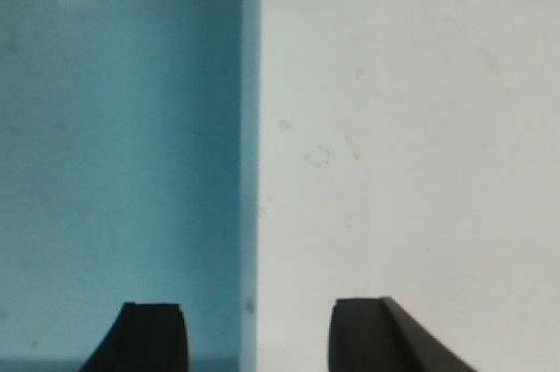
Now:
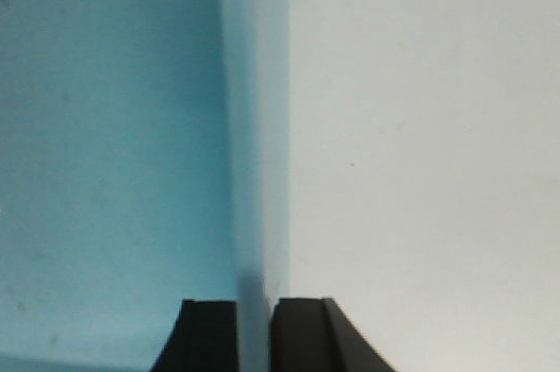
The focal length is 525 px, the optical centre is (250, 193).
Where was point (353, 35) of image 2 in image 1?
[448, 127]
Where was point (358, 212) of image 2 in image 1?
[433, 293]
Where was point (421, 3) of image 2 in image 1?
[514, 106]
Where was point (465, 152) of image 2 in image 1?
[541, 247]
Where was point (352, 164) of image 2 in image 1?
[433, 247]
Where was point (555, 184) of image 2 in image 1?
out of view
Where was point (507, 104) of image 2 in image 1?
out of view
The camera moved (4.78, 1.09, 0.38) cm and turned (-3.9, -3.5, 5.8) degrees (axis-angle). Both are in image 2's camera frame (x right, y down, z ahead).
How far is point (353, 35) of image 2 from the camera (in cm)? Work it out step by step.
Match in image 1: (448, 127)
Lens distortion: small
Corrected for the turn = (448, 127) rotated by (3.9, 3.5, -5.8) degrees = (478, 66)
Shift in x = 478 - 353 = 125 px
Pixels from centre = 478 - 250 = 228 px
Depth = (focal length × move right - pixels from centre × move ahead) / shift = (525 × 4.78 - 228 × 0.38) / 125 = (2509.5 - 86.64) / 125 = 2422.86 / 125 = 19.4 cm
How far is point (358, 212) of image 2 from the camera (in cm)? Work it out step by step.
Match in image 1: (433, 293)
Lens distortion: small
Corrected for the turn = (433, 293) rotated by (3.9, 3.5, -5.8) degrees = (475, 238)
Shift in x = 475 - 358 = 117 px
Pixels from centre = 475 - 250 = 225 px
Depth = (focal length × move right - pixels from centre × move ahead) / shift = (525 × 4.78 - 225 × 0.38) / 117 = (2509.5 - 85.5) / 117 = 2424 / 117 = 20.7 cm
